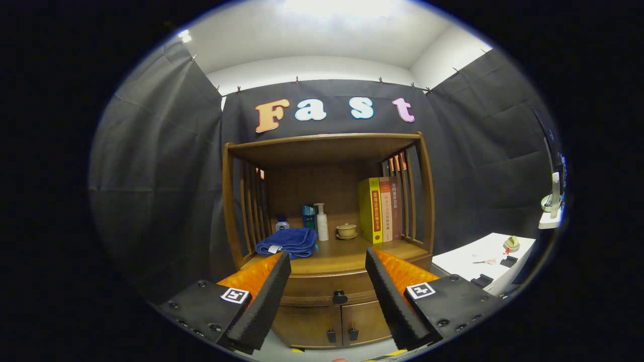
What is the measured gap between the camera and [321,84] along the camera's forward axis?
120.0 centimetres

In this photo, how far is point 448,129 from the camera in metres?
1.178

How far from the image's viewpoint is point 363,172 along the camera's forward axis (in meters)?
0.742

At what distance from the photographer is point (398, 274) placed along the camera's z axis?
0.085m

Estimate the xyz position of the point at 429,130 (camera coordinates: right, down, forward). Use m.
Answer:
(0.938, -0.593, 1.201)

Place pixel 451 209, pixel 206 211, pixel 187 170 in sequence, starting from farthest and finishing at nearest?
pixel 451 209, pixel 206 211, pixel 187 170

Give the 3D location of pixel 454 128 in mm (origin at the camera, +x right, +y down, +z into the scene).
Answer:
(1240, -650, 1119)

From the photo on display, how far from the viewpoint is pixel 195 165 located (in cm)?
75.5

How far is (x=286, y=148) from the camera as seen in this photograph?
1.467ft

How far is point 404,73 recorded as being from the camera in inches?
53.45

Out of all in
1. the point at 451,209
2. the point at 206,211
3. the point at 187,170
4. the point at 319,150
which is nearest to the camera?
the point at 319,150

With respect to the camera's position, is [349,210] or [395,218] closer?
[395,218]

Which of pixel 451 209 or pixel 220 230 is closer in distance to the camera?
pixel 220 230

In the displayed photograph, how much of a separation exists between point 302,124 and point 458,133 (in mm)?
1423

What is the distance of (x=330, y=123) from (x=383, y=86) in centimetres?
80.7

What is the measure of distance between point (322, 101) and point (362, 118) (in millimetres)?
366

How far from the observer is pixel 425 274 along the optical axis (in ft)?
0.255

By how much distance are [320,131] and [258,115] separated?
1.780 ft

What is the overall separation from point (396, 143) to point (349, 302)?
55.0cm

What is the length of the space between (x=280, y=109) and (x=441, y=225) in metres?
1.663

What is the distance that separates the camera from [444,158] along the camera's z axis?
114.4 cm

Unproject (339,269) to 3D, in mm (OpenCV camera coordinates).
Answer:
(33, 237, 367)

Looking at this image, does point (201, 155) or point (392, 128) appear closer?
point (201, 155)
